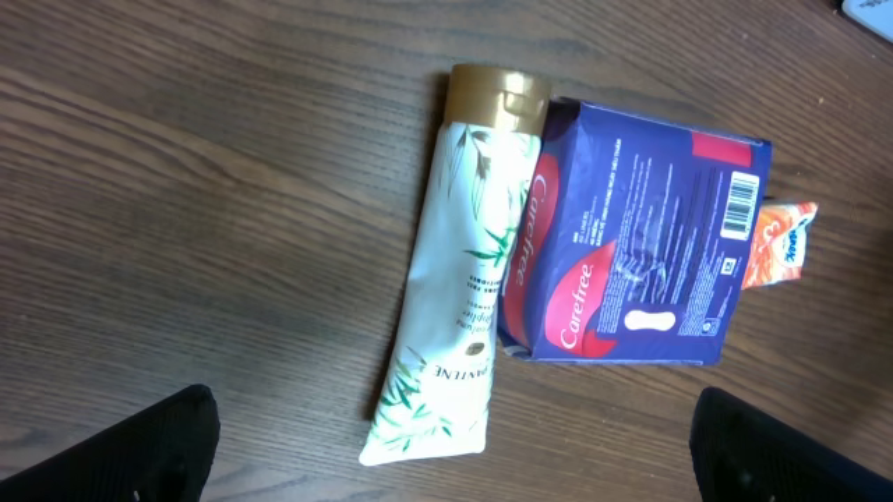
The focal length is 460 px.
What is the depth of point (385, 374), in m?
0.257
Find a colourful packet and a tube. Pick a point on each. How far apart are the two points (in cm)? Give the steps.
Colourful packet: at (786, 218), depth ~ 26.6 cm
Tube: at (429, 423), depth ~ 23.6 cm
Difference in the image plane ~ 23.7 cm
Depth difference = 26.6 - 23.6 = 3.0 cm
Distance = sqrt(difference in the image plane**2 + depth difference**2) = sqrt(23.7**2 + 3.0**2) = 23.9 cm
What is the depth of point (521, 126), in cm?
19.4
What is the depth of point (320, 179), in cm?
22.7
